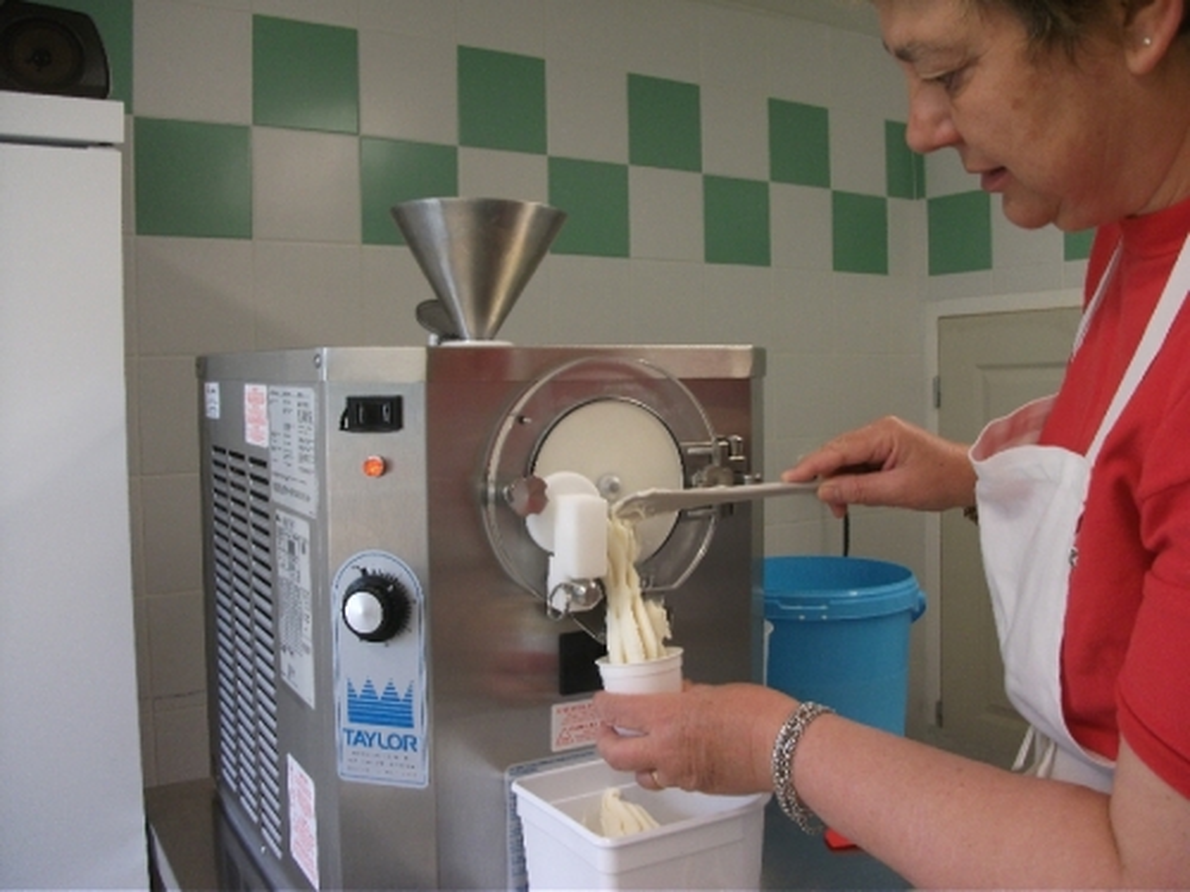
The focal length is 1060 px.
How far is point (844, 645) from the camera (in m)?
1.234
